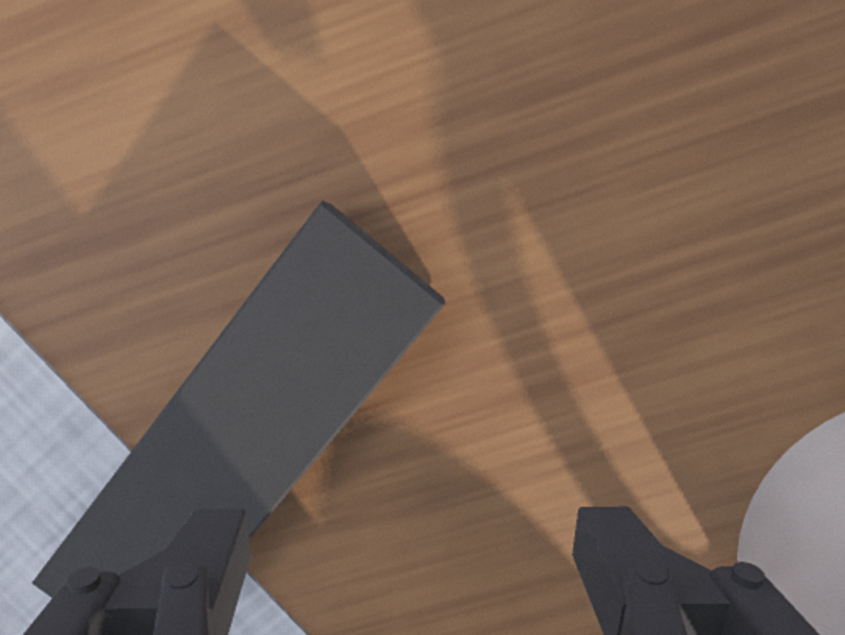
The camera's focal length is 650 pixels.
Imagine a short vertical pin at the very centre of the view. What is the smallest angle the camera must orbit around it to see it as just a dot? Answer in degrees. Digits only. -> 7
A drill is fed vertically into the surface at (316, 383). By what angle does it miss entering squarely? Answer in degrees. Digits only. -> 0
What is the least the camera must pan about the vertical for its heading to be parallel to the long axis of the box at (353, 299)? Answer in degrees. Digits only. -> 39
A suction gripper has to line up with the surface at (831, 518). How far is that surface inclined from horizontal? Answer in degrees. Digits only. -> 88
